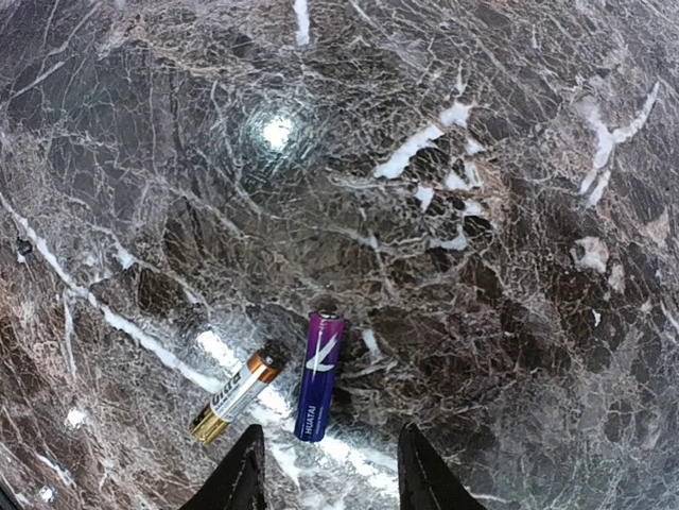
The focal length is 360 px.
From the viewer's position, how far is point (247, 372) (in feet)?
0.35

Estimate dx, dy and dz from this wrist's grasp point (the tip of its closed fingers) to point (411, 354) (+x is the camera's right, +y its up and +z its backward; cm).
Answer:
(2.6, 2.1, -1.8)

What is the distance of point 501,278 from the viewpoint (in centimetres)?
10.7

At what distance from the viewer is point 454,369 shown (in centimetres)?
11.0

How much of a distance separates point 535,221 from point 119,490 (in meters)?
0.21

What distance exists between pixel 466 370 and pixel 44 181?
18.9 cm

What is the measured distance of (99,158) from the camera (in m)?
0.12

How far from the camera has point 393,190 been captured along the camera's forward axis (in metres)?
0.11

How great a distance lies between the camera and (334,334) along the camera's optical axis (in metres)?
0.10

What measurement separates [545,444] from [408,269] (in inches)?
3.40

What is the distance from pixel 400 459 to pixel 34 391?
17.6 centimetres

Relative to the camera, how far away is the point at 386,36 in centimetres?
10.8

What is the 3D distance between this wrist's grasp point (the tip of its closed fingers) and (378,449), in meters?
0.03

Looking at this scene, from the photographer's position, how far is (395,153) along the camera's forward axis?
4.32 inches

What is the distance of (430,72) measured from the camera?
10.7 cm

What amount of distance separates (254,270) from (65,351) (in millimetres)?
101

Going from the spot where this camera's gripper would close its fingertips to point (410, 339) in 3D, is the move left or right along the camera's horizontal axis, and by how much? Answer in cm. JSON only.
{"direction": "right", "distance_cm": 2.5}

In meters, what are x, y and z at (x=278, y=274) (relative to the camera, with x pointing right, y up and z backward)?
(-0.016, -0.006, -0.115)

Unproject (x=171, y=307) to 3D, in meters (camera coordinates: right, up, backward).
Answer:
(-0.057, -0.018, -0.121)

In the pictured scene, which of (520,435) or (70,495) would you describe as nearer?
(520,435)

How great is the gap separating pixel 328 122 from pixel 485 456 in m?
0.13

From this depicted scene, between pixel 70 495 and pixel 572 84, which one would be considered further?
pixel 70 495

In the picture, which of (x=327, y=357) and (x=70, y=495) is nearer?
(x=327, y=357)

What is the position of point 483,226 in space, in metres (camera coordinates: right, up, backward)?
(0.048, 0.009, -0.107)

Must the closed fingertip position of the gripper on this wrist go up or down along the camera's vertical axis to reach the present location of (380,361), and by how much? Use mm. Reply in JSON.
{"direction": "up", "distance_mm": 18}
